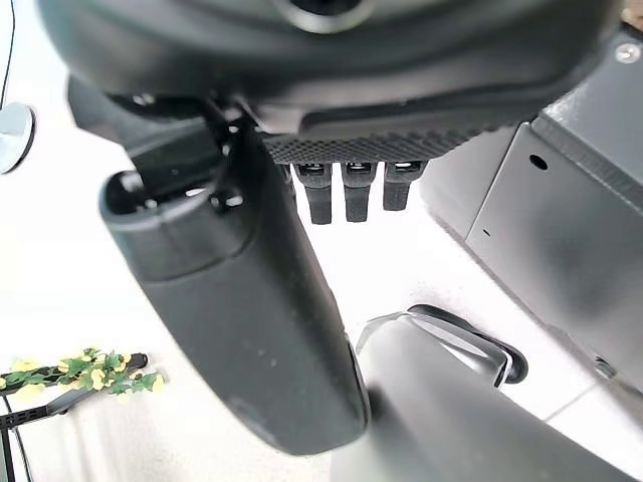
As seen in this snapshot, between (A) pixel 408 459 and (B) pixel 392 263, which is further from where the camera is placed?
(B) pixel 392 263

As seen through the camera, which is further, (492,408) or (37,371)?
(37,371)

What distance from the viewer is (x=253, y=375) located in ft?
0.258

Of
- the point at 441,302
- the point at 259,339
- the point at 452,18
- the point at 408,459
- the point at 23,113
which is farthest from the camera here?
the point at 23,113

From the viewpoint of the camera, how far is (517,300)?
49.1 centimetres

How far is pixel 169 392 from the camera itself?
0.648m

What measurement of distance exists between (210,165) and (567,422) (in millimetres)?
620

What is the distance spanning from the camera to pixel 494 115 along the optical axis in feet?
0.179

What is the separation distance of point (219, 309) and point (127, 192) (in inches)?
1.17

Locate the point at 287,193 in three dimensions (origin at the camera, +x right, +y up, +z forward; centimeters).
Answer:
(-0.8, 1.3, 7.2)

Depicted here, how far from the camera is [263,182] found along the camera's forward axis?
6.4 centimetres

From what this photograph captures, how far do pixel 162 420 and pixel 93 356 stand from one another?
0.674ft

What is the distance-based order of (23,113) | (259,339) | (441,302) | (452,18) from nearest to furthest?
(452,18), (259,339), (441,302), (23,113)

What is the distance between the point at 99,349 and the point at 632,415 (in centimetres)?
101.7

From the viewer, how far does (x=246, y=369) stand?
7.7 centimetres

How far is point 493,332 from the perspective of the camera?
494 millimetres

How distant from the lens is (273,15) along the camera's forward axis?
4.3 centimetres

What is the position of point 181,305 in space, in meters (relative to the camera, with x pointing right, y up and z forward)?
(-0.030, -0.012, 0.065)

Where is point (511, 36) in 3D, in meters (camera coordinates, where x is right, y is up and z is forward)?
(0.027, 0.030, 0.043)

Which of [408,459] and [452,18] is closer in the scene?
[452,18]

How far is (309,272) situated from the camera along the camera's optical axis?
77mm

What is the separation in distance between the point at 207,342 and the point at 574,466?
0.103m
